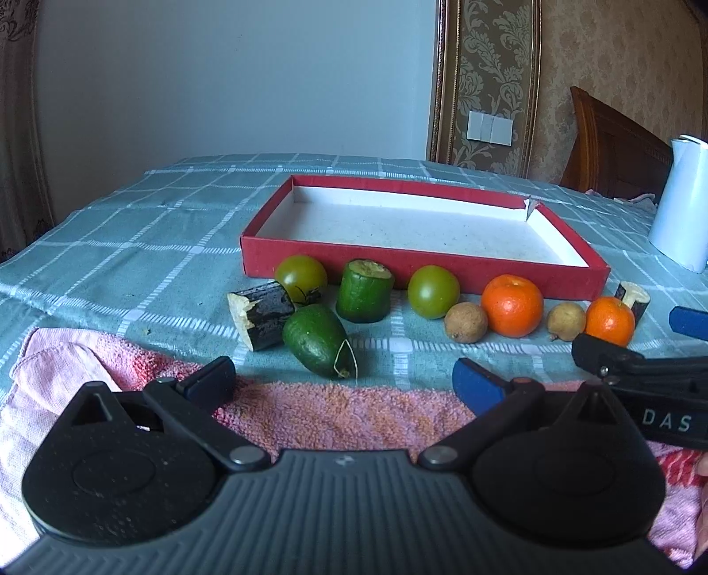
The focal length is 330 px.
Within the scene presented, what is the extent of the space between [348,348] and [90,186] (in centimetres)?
104.6

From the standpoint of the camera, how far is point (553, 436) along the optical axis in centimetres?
5.5

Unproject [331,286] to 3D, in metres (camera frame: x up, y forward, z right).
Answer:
(-0.004, 0.231, -0.009)

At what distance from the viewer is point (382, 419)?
12.5 centimetres

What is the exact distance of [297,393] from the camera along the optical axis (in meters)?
0.132

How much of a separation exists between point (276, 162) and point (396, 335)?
50.9 cm

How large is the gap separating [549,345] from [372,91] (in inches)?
32.93

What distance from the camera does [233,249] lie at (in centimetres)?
28.1

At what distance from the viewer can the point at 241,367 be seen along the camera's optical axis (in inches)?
6.54

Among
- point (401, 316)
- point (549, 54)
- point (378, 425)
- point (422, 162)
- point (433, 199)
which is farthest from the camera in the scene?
point (549, 54)

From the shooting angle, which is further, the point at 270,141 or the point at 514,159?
the point at 514,159

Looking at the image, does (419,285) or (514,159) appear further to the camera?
(514,159)

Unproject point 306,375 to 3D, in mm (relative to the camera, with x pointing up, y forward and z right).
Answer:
(-49, 164, -19)

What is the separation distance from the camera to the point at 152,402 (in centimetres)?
7.7

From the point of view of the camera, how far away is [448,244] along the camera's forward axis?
0.307 meters

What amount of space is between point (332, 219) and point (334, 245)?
129 millimetres

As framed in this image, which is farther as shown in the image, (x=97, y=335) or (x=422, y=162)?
(x=422, y=162)

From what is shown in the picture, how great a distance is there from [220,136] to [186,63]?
0.806 ft

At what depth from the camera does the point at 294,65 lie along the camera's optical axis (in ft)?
2.421

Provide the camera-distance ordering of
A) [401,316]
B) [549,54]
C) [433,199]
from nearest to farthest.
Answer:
[401,316], [433,199], [549,54]

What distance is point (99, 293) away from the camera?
8.27 inches

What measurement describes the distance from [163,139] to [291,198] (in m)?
0.673

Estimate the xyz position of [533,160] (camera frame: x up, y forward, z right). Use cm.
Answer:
(43.0, 98.7, 68.2)
